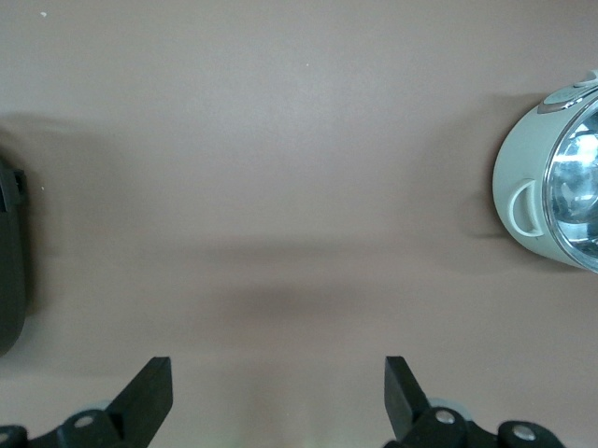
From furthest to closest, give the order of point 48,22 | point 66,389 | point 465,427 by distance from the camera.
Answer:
point 66,389 > point 48,22 > point 465,427

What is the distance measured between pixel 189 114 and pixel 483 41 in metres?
0.439

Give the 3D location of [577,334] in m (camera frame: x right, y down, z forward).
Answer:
(0.463, 0.179, 0.602)

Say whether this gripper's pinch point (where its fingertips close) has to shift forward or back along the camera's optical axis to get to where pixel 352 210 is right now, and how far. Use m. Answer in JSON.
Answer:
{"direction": "forward", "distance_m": 0.393}

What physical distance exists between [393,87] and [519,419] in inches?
23.77

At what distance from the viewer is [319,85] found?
1.719ft

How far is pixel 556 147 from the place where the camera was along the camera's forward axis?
16.43 inches

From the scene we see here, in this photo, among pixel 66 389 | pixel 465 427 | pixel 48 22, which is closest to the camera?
pixel 465 427

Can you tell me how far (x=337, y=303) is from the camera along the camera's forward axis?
584 mm

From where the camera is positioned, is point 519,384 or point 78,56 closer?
point 78,56

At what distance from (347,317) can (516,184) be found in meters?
0.313

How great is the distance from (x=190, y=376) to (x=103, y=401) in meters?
0.154

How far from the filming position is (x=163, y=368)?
142mm

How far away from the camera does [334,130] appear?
0.536 meters

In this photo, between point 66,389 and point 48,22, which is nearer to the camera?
point 48,22

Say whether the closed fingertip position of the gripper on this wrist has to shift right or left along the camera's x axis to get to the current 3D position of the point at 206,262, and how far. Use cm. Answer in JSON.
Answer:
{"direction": "left", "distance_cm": 13.8}

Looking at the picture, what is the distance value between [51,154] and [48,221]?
10.3cm

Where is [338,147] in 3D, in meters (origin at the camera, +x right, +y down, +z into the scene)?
(0.055, -0.120, 0.541)

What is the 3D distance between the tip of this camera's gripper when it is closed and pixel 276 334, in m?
0.443

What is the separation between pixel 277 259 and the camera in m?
0.569

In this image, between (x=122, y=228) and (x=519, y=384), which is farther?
(x=519, y=384)

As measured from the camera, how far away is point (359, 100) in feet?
1.735

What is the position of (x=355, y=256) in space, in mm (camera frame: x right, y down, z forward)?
(84, 44, 571)

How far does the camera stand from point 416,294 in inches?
22.99

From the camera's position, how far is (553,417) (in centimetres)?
62.9

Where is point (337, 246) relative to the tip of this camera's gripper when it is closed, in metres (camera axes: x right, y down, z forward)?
(0.066, -0.033, 0.403)

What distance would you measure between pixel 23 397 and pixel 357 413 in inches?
22.17
